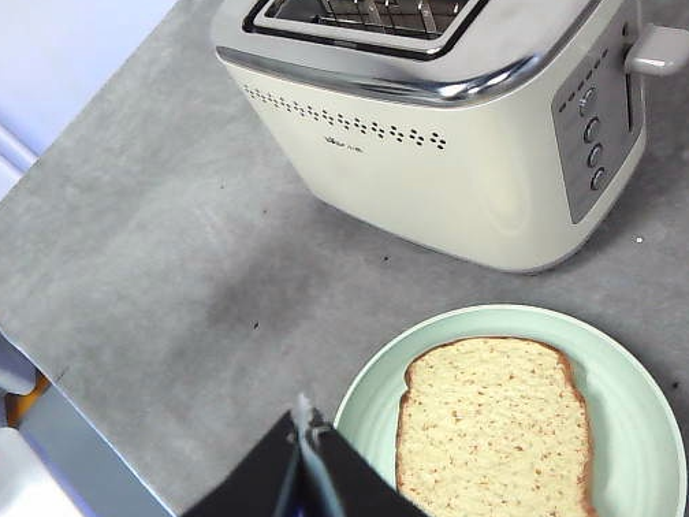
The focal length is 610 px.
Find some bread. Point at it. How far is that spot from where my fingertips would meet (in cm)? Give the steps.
Where the fingertips would meet: pixel (308, 455), depth ≈ 12.3 cm
Bread: pixel (494, 453), depth ≈ 36.0 cm
Forward = object depth − fingertip depth = 36.0 − 12.3 = 23.7 cm
Right of the fingertips ≈ 11.0 cm
Down from the fingertips ≈ 5.6 cm
Total distance = √(forward² + right² + down²) = √(23.7² + 11.0² + 5.6²) = 26.7 cm
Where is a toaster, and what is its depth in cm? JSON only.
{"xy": [464, 114], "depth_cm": 30.2}
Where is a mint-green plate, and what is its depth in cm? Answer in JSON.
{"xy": [640, 469], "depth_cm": 33.9}
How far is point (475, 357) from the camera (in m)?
0.395
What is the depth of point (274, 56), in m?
0.374
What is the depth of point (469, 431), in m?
0.373
